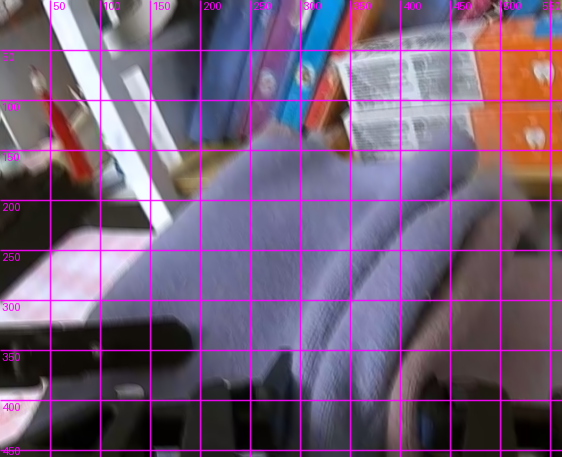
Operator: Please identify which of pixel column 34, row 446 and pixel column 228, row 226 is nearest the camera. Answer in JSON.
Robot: {"estimate": "pixel column 34, row 446"}
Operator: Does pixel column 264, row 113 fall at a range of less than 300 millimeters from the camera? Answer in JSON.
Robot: {"estimate": false}
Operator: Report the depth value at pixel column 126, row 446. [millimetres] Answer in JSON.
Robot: {"estimate_mm": 69}
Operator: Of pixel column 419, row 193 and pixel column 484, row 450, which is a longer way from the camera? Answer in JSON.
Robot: {"estimate": "pixel column 419, row 193"}
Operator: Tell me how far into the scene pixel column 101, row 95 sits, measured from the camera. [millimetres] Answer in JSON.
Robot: {"estimate_mm": 393}
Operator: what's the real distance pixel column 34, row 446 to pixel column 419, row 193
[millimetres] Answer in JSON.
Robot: {"estimate_mm": 120}
